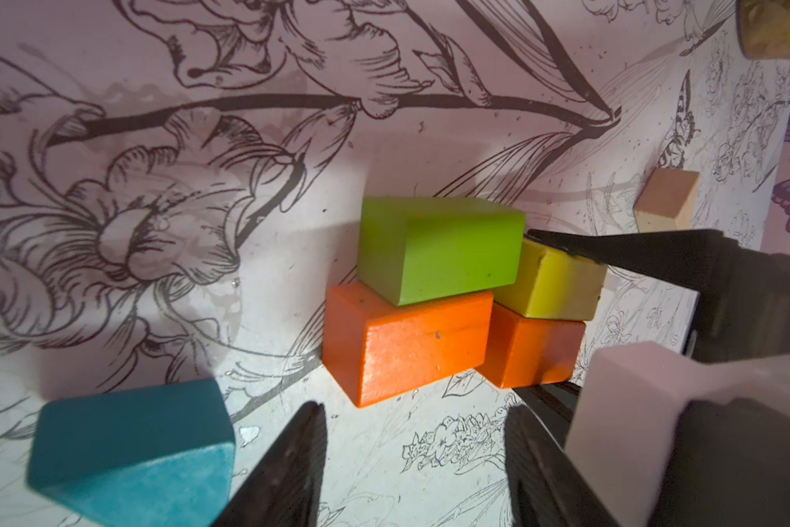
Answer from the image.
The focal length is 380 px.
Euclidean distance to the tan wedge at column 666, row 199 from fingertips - 25.7 cm.
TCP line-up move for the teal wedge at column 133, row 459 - 6.6 cm left; 0.1 cm down.
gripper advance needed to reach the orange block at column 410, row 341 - 3.7 cm.
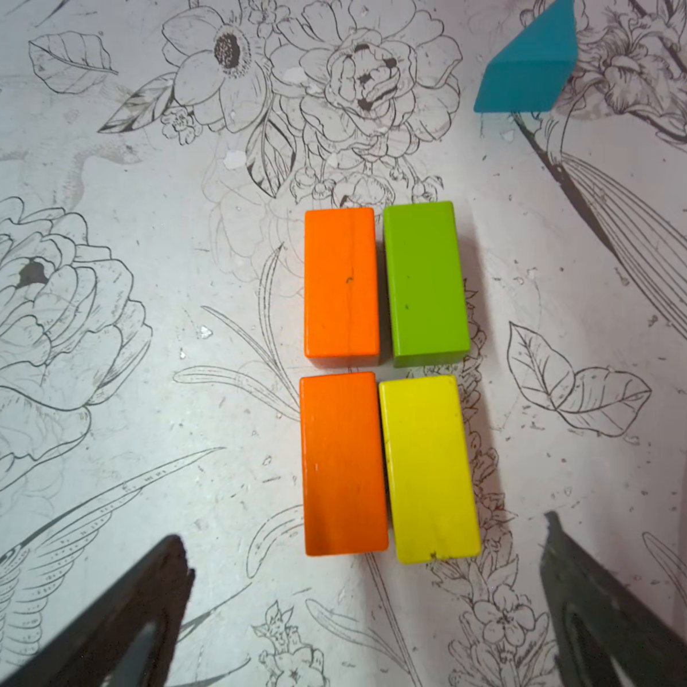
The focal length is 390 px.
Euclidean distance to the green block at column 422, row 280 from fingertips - 9.7 cm.
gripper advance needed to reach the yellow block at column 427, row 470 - 4.3 cm.
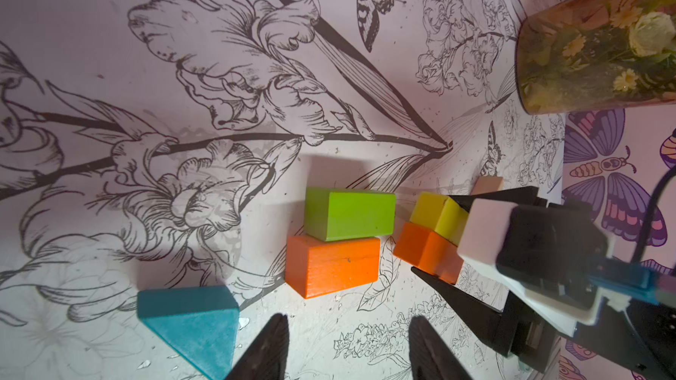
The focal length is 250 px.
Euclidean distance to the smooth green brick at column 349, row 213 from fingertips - 7.9 cm.
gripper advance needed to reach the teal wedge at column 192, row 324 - 1.4 cm.
